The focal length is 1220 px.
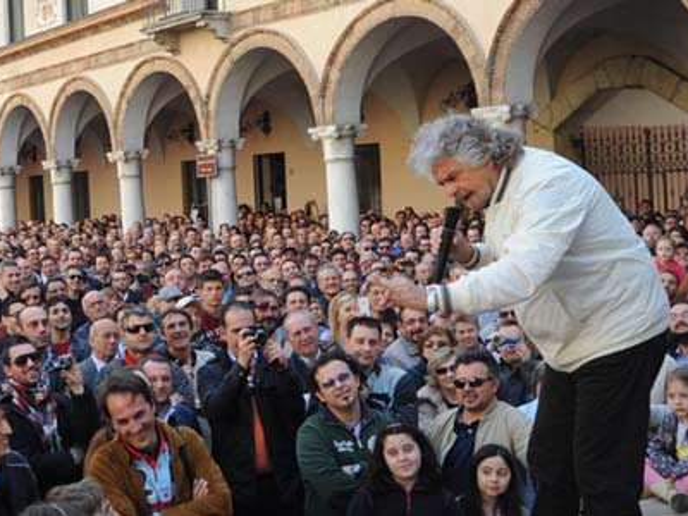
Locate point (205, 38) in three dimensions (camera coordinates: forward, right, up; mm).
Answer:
(20976, -2384, 3780)

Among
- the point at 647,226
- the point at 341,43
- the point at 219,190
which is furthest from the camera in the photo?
the point at 219,190

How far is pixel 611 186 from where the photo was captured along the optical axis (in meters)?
20.3

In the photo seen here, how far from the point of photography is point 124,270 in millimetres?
12717

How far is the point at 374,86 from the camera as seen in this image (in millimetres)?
24105

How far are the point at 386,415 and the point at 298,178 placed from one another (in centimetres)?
2139

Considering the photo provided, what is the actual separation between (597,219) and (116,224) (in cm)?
2252

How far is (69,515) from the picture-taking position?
4.13 meters

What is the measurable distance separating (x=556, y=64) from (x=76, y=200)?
1862 cm

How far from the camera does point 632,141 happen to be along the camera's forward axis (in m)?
20.3

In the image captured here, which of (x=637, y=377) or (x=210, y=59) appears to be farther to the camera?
(x=210, y=59)

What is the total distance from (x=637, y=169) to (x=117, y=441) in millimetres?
15971

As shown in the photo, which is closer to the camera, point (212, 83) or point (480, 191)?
point (480, 191)

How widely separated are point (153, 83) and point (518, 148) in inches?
788

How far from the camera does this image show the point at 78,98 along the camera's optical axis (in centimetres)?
2589

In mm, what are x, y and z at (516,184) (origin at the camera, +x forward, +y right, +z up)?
(3931, 549, 233)

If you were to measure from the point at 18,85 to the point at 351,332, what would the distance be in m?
22.1

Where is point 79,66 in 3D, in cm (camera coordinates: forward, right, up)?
(2484, -541, 394)

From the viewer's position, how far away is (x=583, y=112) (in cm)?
2108

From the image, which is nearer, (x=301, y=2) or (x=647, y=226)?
(x=647, y=226)

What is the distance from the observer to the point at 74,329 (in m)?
10.6

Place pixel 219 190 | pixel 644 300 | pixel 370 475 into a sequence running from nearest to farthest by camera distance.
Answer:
pixel 644 300, pixel 370 475, pixel 219 190

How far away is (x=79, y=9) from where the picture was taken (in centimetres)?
2519
